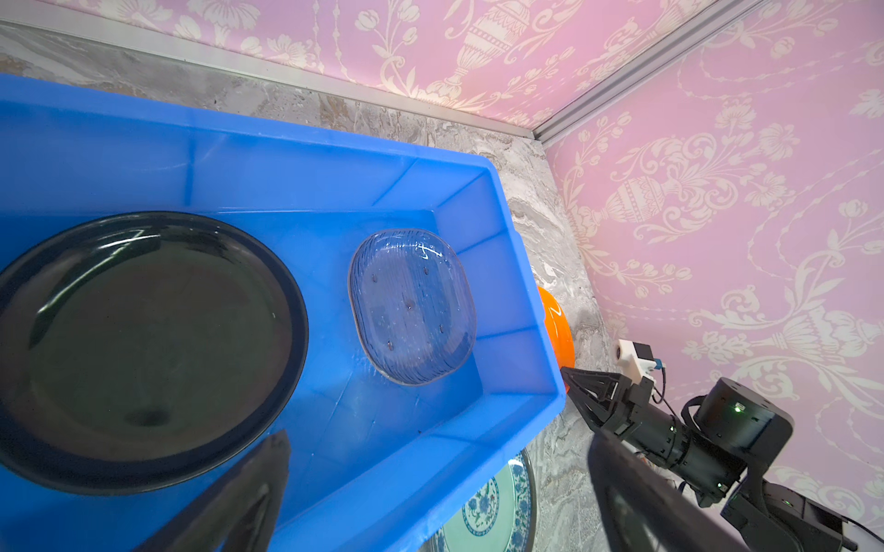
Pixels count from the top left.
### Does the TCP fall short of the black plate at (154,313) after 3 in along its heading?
Yes

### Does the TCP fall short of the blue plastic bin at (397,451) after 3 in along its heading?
Yes

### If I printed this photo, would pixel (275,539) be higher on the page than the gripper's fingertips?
No

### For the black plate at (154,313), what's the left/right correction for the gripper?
6.6 in left

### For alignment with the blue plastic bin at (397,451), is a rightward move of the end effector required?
No

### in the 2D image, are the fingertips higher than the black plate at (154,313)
No

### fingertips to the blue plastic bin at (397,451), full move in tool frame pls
1.3 in left, 6.6 in down, 4.6 in forward

